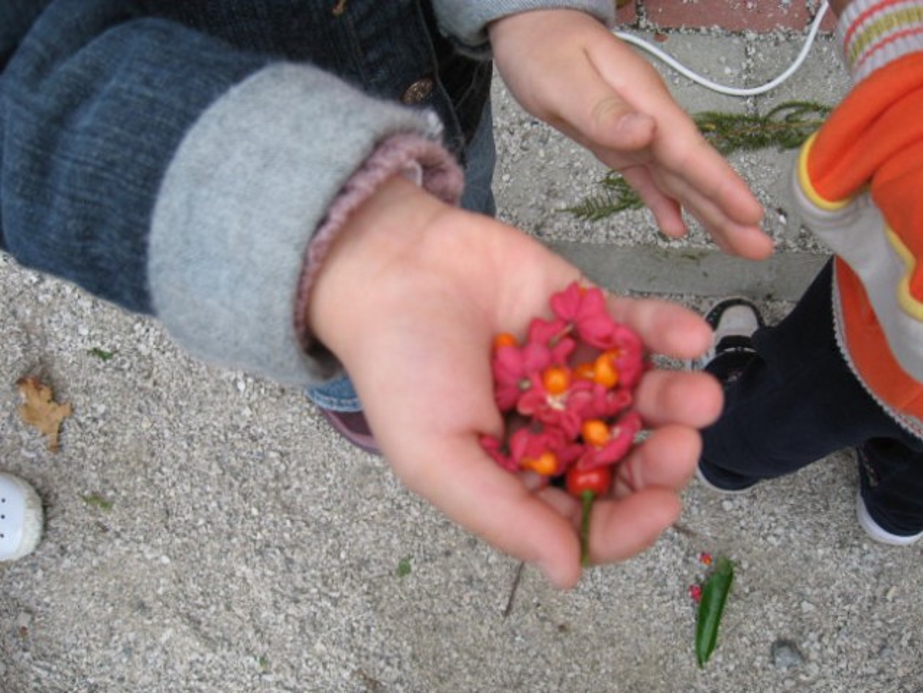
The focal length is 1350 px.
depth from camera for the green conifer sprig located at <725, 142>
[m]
1.11 m
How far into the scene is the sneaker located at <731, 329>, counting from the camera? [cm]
107 cm
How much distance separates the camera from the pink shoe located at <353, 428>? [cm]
101 cm
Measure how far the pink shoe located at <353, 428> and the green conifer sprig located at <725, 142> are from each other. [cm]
39 cm
